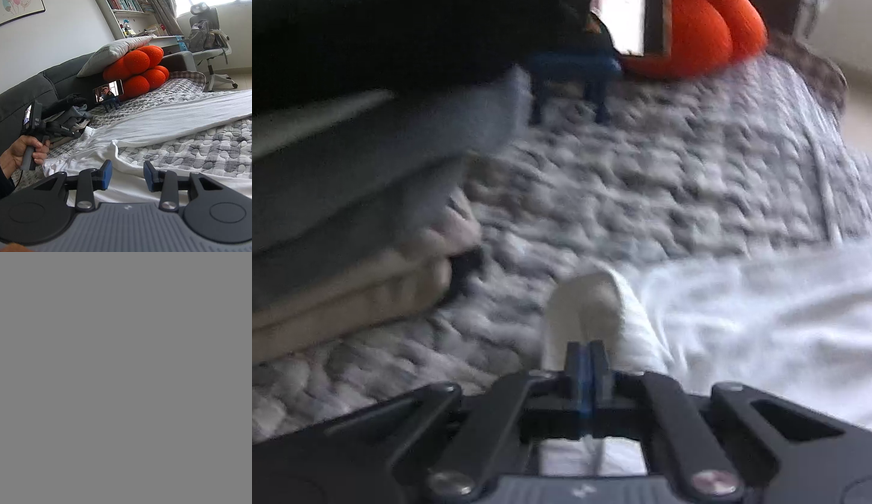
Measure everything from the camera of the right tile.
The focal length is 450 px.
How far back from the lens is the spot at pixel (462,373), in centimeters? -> I'd say 19.0 cm.
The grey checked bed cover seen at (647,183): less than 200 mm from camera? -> no
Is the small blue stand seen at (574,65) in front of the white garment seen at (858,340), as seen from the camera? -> no
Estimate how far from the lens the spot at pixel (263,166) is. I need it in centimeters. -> Roughly 12.2 cm from the viewpoint.
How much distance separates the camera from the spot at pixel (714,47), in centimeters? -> Looks like 40.2 cm.
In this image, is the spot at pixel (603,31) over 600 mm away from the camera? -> no
